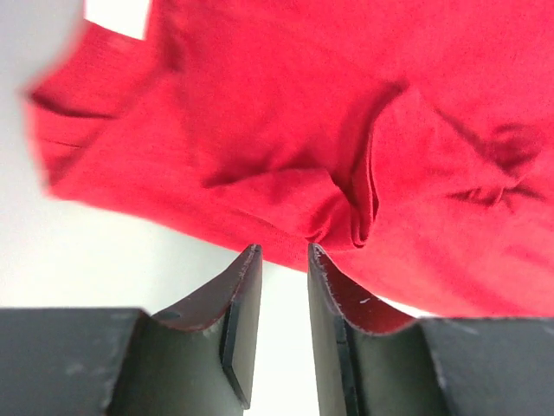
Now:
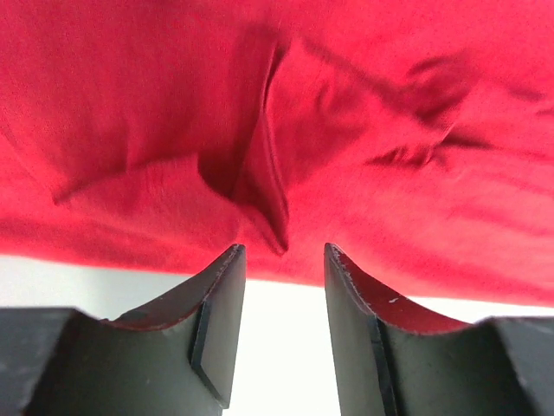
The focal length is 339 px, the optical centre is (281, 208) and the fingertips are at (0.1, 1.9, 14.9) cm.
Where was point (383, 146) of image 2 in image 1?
[463, 185]
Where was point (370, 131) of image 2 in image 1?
[457, 170]
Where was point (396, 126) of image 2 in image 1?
[479, 169]
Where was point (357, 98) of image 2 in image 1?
[453, 144]
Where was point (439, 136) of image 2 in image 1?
[511, 183]
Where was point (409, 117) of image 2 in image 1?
[491, 164]
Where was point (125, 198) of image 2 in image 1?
[268, 191]
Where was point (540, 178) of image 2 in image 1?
out of view
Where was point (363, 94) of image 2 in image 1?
[458, 141]
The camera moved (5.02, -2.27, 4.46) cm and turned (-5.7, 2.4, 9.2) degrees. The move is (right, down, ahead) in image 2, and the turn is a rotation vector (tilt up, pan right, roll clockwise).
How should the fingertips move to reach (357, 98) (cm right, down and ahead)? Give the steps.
In image 1: (453, 144)
Lens distortion: small
With the camera's turn undone = (453, 144) rotated by (5.7, -2.4, -9.2) degrees = (425, 84)
Parallax in x = 425 - 357 = 68 px
Pixels from centre = 425 - 281 = 144 px
Depth = (focal length * move right - pixels from centre * move ahead) / parallax = (339 * 5.02 - 144 * 4.46) / 68 = (1701.78 - 642.24) / 68 = 1059.54 / 68 = 15.6 cm
Right of the camera = (x - centre x) * depth / focal length = (357 - 281) * 15.6 / 339 = 3.5 cm
Down from the camera = (y - centre y) * depth / focal length = (98 - 208) * 15.6 / 339 = -5.1 cm
From the fingertips = (right, down, depth) - fingertips = (3.5, -5.1, 15.6) - (0.1, 1.9, 14.9) = (3.4, -7.0, 0.7) cm
Between the fingers? no
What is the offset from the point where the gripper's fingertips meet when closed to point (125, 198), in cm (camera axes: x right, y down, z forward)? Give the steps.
In image 1: (268, 191)
Lens distortion: small
With the camera's turn undone = (268, 191) rotated by (5.7, -2.4, -9.2) degrees = (248, 160)
Parallax in x = 248 - 125 = 123 px
Pixels from centre = 248 - 281 = -33 px
Depth = (focal length * move right - pixels from centre * move ahead) / parallax = (339 * 5.02 - (-33) * 4.46) / 123 = (1701.78 - (-147.18)) / 123 = 1848.96 / 123 = 15.0 cm
Right of the camera = (x - centre x) * depth / focal length = (125 - 281) * 15.0 / 339 = -6.9 cm
Down from the camera = (y - centre y) * depth / focal length = (198 - 208) * 15.0 / 339 = -0.4 cm
From the fingertips = (right, down, depth) - fingertips = (-6.9, -0.4, 15.0) - (0.1, 1.9, 14.9) = (-7.0, -2.3, 0.1) cm
Between the fingers? no
